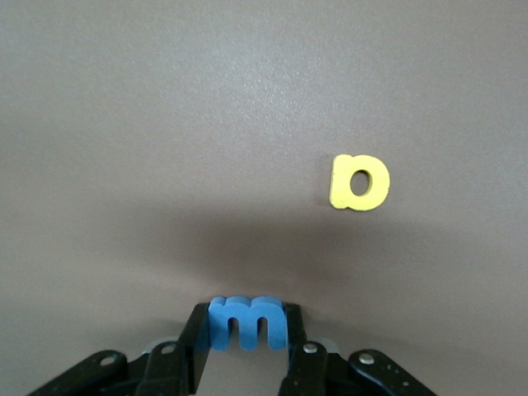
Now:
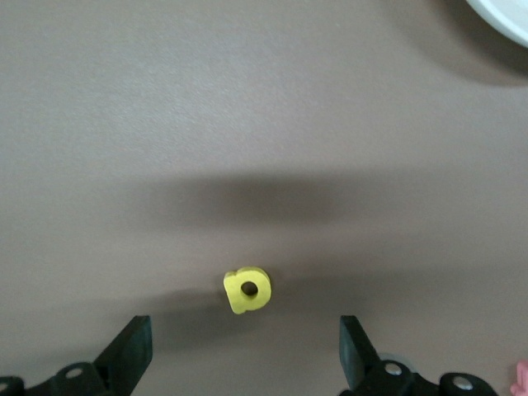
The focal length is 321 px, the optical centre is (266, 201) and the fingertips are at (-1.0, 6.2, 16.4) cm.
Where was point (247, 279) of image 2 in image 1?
[364, 166]
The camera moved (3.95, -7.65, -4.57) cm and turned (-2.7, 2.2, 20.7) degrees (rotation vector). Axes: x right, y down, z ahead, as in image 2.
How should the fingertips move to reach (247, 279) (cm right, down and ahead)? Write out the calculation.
In image 1: (364, 166)
Lens distortion: small
Without the rotation = (364, 166) rotated by (2.7, -2.2, -20.7) degrees = (330, 121)
Parallax in y = 121 - 279 = -158 px
Pixels from centre = 121 - 201 = -80 px
Depth = (focal length * move down - pixels from centre * move ahead) / parallax = (321 * (-7.65) - (-80) * (-4.57)) / (-158) = (-2455.65 - 365.6) / (-158) = -2821.25 / (-158) = 17.9 cm
Right of the camera = (x - centre x) * depth / focal length = (247 - 266) * 17.9 / 321 = -1.1 cm
Down from the camera = (y - centre y) * depth / focal length = (279 - 201) * 17.9 / 321 = 4.3 cm
From the fingertips = (right, down, depth) - fingertips = (-1.1, 4.3, 17.9) - (-1.0, 6.2, 16.4) = (-0.1, -1.9, 1.5) cm
Would closing now pinch that exact spot? no
